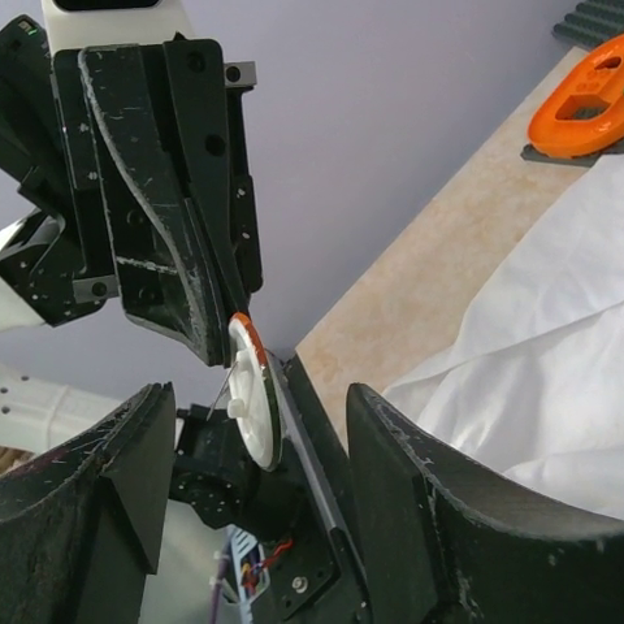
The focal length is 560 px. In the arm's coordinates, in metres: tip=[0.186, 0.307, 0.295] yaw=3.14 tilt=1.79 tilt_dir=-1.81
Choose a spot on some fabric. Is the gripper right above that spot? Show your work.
Fabric: pixel (622, 384)
Spot straight below the gripper: (257, 393)
Offset right in the picture ≈ 0.072 m
Offset up in the picture ≈ 0.175 m
Picture right, in the arm's axes = (cos(yaw), sin(yaw)) = (cos(3.14), sin(3.14)) = (-1.000, 0.002)
Picture up, in the arm's axes = (-sin(yaw), cos(yaw)) = (-0.002, -1.000)
Move = offset right × picture right + offset up × picture up = 0.072 × (-1.000, 0.002) + 0.175 × (-0.002, -1.000) = (-0.072, -0.175) m
Target = tip + move = (0.186, 0.307) + (-0.072, -0.175) = (0.114, 0.132) m
Distance to move = √((-0.072)² + (-0.175)²) = 0.189 m
Lined up (within 0.02 m)? 0.189 ≥ 0.02, so no
